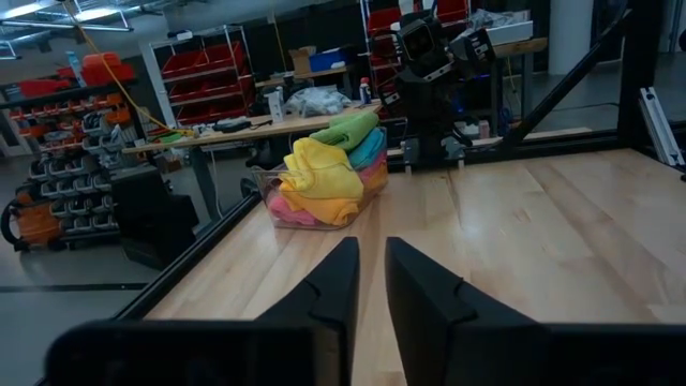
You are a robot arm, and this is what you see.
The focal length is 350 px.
Operator: How far back is pixel <12, 236> relative to pixel <32, 295>, as seen by the camera (cm)?
Robot: 72 cm.
Operator: I'm checking: pixel <375, 28> further than 800 cm from the camera? (Y/N)
Robot: N
Operator: Give me the depth of pixel <153, 270>. [cm]
Robot: The depth is 241 cm.
Operator: What is the true 3D distance from pixel <12, 236> to pixel <139, 136> (cm)?
Robot: Roughly 172 cm.
Operator: Tell me the distance from the viewpoint to pixel <73, 73>. [cm]
Robot: Roughly 304 cm.
Operator: Estimate the distance between the camera and pixel <64, 223>. [cm]
Robot: The depth is 297 cm.
